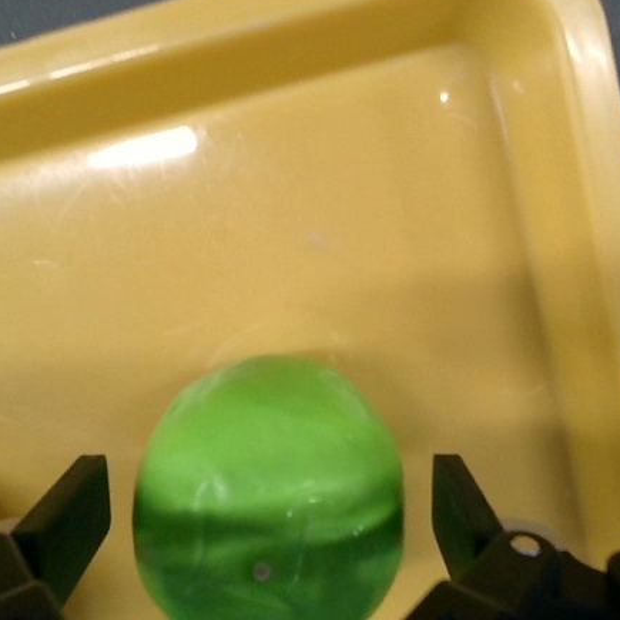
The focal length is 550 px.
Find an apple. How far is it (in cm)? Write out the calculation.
Position in the image: (268, 485)
Edge pixels: (136, 488), (404, 488)
Size in pixels = 404 - 136 = 268 px
True size ~ 6.7 cm
Depth = focal length * true size / size in pixels = 550 * 6.7 / 268 = 13.8 cm
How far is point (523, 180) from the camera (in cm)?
17.7
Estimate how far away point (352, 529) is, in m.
0.129
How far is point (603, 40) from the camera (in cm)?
15.0
